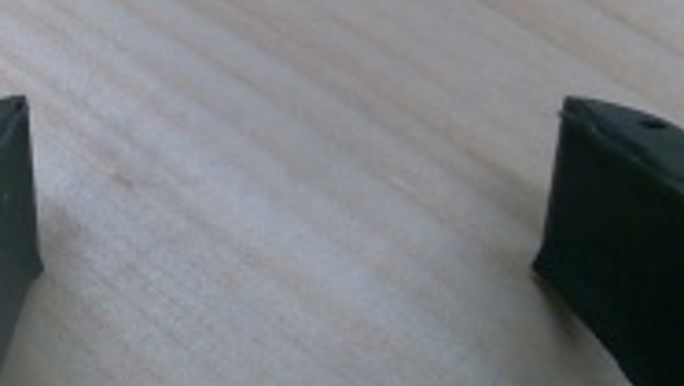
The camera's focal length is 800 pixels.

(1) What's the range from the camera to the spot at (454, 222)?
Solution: The depth is 112 mm.
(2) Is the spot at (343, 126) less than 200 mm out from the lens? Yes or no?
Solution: Yes.
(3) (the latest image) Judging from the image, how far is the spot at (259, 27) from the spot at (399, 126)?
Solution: Estimated: 26 mm.
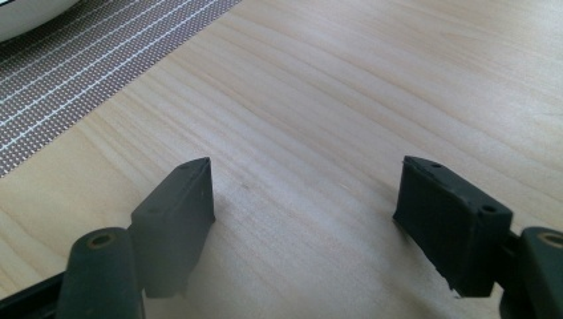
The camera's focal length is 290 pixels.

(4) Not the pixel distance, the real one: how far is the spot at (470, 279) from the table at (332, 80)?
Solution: roughly 100 mm
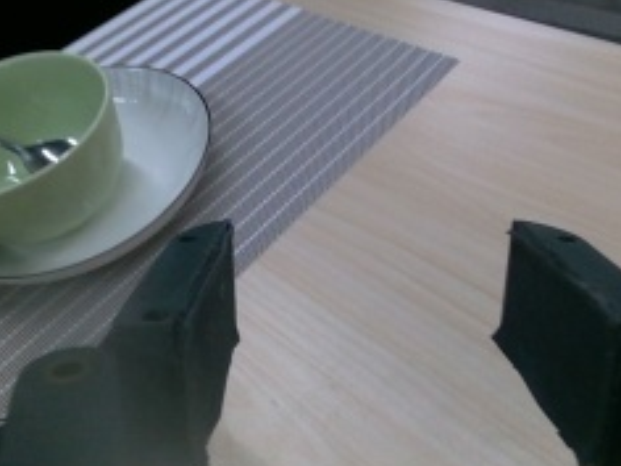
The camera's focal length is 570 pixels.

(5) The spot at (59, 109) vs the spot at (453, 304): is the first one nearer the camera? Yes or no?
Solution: No.
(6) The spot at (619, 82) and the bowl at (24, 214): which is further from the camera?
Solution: The spot at (619, 82) is further away.
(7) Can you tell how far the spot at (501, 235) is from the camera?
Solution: I'd say 298 mm.
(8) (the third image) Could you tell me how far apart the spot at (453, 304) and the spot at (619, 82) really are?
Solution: 203 mm
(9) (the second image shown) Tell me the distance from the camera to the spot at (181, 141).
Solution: The spot at (181, 141) sits about 122 mm away.
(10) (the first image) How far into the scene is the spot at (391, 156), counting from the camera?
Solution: I'd say 115 mm.
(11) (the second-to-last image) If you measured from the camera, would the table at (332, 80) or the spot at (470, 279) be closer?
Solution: The spot at (470, 279) is closer.
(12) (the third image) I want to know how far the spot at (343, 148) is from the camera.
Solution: About 359 mm.
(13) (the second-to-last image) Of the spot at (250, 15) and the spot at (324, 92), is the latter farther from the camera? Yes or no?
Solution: No.
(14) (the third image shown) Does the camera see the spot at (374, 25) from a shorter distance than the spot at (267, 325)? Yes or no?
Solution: No.
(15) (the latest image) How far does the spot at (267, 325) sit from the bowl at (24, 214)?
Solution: My estimate is 136 mm.
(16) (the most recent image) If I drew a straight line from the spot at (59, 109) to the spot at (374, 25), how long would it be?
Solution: 241 mm
